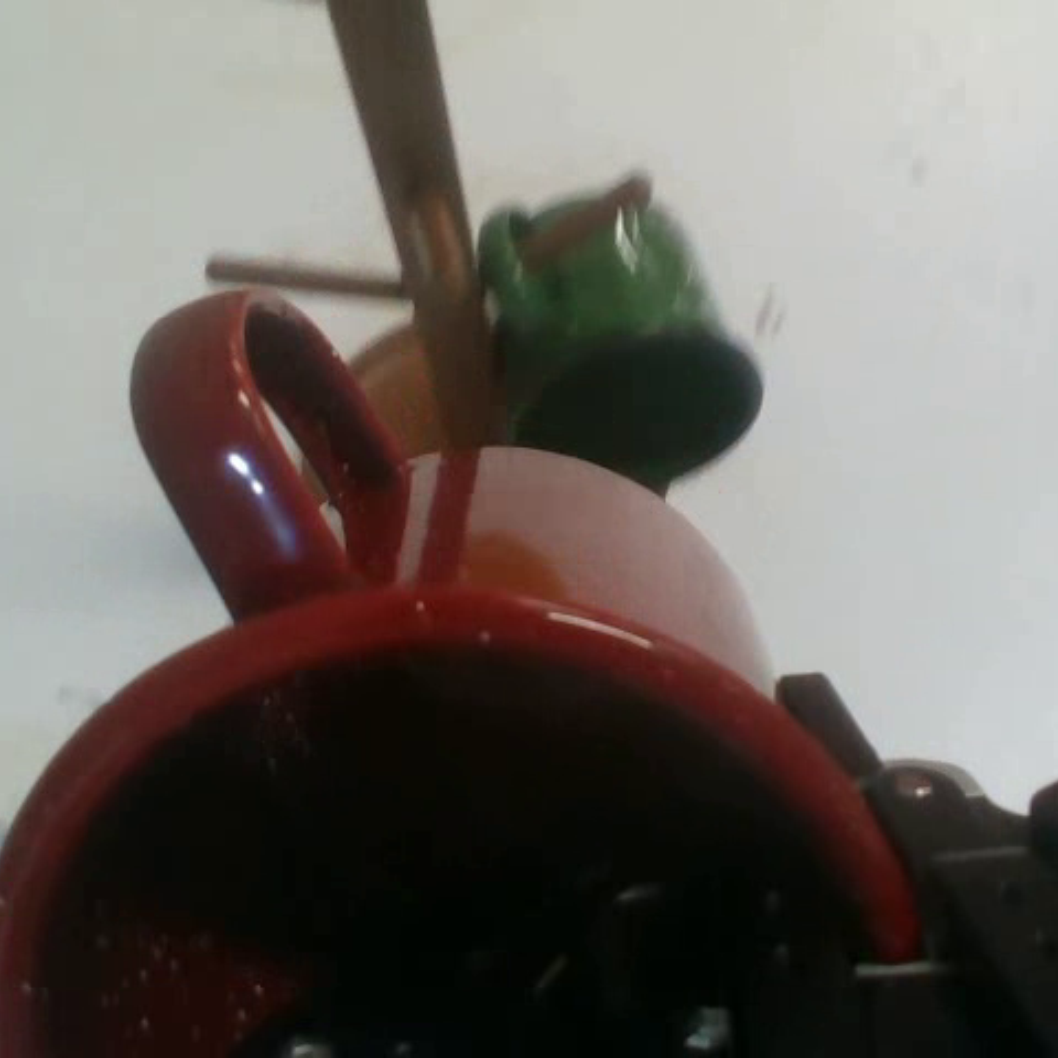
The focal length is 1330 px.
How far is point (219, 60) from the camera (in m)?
0.666
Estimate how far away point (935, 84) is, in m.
0.636
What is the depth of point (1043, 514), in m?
0.539
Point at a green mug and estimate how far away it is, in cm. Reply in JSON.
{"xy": [627, 380], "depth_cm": 45.8}
